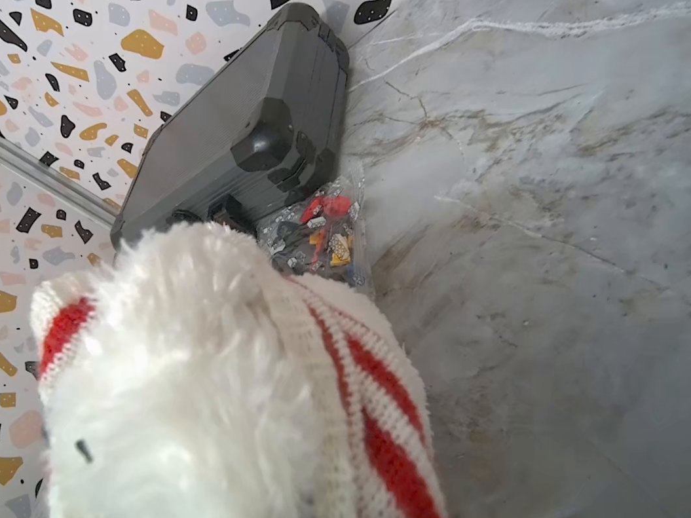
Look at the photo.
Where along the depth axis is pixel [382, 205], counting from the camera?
384 mm
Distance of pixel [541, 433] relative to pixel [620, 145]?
157 mm
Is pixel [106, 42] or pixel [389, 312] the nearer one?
pixel [389, 312]
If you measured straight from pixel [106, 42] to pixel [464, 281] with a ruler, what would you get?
598 mm
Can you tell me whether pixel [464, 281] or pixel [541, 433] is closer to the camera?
pixel [541, 433]
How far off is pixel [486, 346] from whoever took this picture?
275 mm
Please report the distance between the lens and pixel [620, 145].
286 mm
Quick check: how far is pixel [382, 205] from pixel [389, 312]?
95 mm
